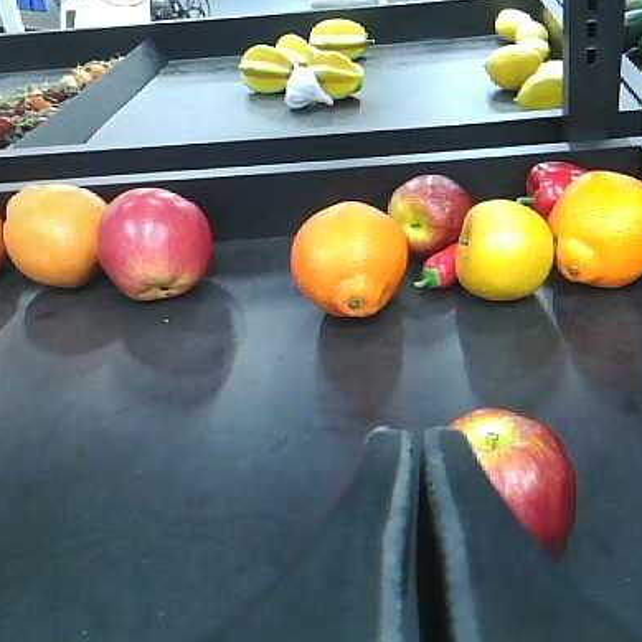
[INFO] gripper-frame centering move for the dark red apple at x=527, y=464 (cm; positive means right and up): +6, -15
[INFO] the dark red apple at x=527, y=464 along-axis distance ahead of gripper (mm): 231
